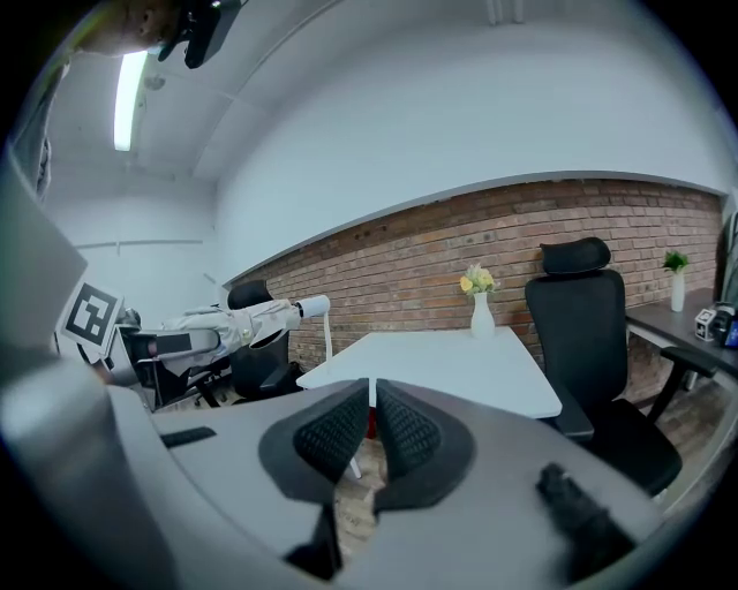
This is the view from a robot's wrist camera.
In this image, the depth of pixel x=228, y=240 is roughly 182.9 cm.
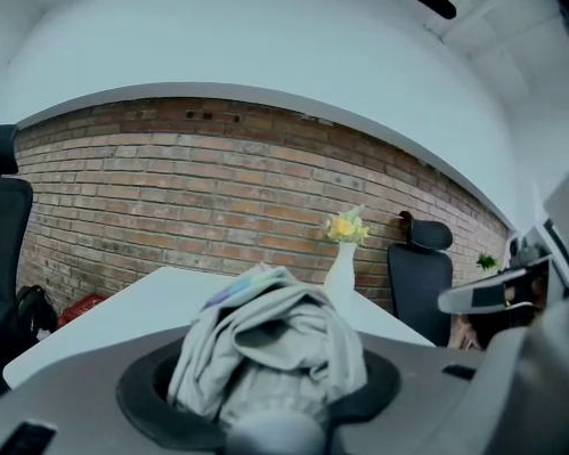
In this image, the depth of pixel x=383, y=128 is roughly 62.9 cm.
